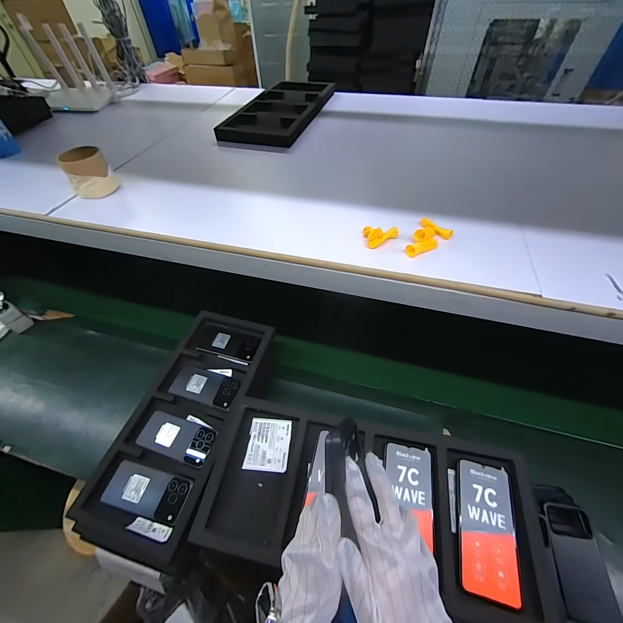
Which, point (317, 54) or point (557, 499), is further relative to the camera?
point (317, 54)

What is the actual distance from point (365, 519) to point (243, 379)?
45.5 centimetres

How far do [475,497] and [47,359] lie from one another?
3.686ft

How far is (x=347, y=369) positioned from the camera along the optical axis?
3.233 ft

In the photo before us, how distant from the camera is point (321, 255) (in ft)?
3.087

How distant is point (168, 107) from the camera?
3.558ft

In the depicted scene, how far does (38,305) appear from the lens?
969mm

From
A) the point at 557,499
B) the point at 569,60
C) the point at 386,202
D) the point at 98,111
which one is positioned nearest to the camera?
the point at 557,499

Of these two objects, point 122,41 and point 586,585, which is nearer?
point 586,585

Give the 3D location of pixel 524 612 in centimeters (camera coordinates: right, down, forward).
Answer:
(27.0, 38.2, 35.9)

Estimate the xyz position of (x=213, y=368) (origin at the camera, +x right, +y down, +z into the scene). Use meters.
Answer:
(-0.241, 0.141, 0.696)

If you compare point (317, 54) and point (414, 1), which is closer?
point (414, 1)

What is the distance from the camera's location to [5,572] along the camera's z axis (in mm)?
1142

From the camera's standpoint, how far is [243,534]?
0.421m

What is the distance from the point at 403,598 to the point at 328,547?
7.0 cm

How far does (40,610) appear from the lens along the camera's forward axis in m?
1.065

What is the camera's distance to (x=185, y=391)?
660mm

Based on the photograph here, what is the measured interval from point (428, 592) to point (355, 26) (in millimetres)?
2301

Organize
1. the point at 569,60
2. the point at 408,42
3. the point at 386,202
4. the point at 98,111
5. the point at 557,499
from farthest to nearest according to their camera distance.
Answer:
the point at 408,42
the point at 569,60
the point at 98,111
the point at 386,202
the point at 557,499

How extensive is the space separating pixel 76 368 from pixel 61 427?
162mm

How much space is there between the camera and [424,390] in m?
1.037

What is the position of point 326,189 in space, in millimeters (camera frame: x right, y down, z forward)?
(45, -376, 871)

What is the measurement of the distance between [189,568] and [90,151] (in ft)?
3.453
